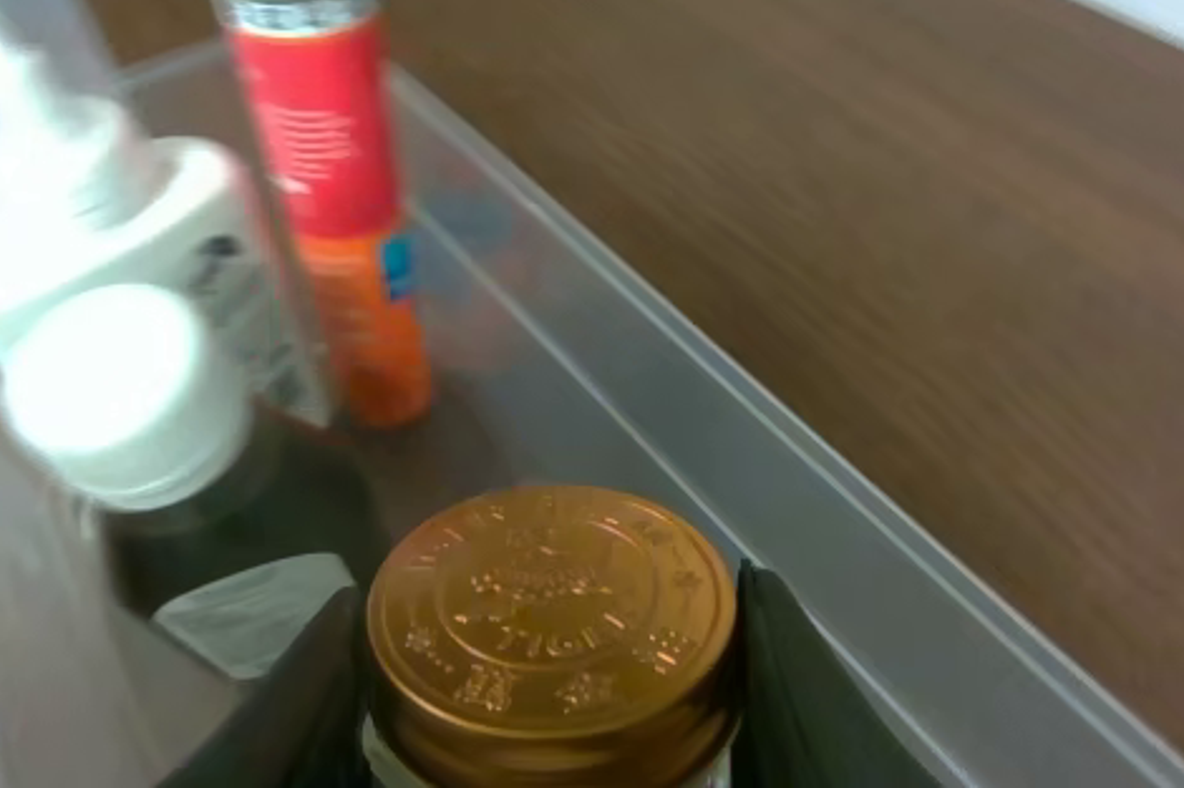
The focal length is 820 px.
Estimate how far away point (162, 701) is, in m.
0.197
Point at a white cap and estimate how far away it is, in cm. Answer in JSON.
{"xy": [122, 396], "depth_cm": 11.7}
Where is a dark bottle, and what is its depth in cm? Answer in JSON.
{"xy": [235, 499], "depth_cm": 13.7}
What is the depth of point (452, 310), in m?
0.273
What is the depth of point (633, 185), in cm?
31.0
